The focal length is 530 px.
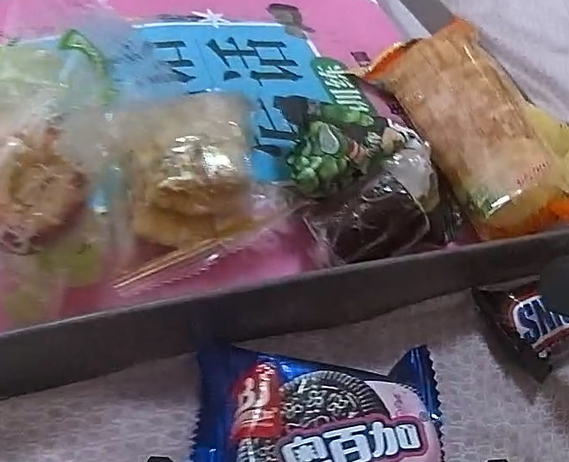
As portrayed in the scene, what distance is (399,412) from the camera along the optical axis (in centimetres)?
11.9

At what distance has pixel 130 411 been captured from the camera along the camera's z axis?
12.4 cm

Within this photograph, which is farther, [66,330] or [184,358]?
[184,358]

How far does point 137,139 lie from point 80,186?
0.146ft

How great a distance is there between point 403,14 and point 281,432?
0.259 meters

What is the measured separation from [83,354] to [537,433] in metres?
0.138

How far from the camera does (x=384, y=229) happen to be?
0.485ft

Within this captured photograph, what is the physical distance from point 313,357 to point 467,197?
3.15 inches

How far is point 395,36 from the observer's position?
27.8cm

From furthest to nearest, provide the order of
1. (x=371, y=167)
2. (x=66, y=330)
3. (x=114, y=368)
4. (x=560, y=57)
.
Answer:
(x=560, y=57)
(x=371, y=167)
(x=114, y=368)
(x=66, y=330)

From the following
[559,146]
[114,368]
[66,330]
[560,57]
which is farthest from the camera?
[560,57]

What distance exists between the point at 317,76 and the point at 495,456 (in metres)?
0.179

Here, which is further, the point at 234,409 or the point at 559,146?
the point at 559,146

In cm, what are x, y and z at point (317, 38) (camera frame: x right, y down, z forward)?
(1.5, -10.1, 26.2)

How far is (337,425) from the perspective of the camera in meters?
0.114

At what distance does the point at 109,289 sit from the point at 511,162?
0.443 ft

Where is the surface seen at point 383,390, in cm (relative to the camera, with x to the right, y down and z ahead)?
(2.4, 3.9, 12.3)

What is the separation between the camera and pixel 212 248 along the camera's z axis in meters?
0.147

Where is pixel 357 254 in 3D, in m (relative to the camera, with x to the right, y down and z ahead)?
(0.021, 0.006, 0.148)

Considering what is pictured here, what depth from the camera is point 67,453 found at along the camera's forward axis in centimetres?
11.4

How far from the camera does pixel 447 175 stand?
184 millimetres

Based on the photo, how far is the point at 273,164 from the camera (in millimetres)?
195

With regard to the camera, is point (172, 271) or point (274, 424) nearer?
point (274, 424)
